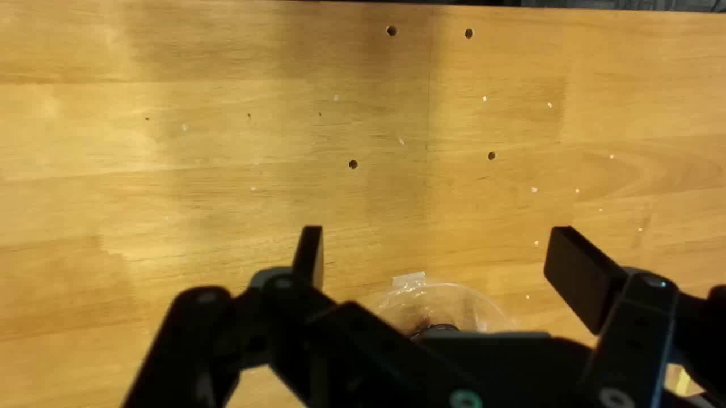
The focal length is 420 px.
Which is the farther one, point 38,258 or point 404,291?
point 404,291

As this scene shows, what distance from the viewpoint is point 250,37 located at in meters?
0.38

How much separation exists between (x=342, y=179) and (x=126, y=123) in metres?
0.21

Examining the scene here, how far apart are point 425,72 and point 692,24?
0.34 m

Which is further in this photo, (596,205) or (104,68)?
(596,205)

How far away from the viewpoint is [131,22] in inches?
13.96

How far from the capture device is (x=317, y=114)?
415 millimetres

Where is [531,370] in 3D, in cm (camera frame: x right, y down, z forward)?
(3.4, 3.4, 8.5)

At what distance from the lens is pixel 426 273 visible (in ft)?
1.64

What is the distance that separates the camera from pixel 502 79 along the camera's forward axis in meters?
0.45

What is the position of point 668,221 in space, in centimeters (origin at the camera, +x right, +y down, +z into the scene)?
(41.9, 2.2, 57.2)

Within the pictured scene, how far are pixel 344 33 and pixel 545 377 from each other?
37.8cm

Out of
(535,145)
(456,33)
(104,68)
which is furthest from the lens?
(535,145)

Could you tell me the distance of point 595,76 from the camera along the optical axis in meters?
0.48

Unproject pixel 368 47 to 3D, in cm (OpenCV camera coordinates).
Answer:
(0.4, -15.6, 40.9)

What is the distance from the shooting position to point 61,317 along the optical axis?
16.14 inches

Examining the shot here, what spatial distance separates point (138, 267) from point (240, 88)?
20.4 cm

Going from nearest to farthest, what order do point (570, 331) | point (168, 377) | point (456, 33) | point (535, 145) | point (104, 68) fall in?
1. point (168, 377)
2. point (104, 68)
3. point (456, 33)
4. point (535, 145)
5. point (570, 331)

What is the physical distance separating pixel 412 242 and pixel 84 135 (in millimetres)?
341

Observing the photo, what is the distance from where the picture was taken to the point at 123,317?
0.42m

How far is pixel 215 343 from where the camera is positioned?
91 millimetres

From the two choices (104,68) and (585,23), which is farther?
(585,23)

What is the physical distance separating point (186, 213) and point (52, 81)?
15.4 cm
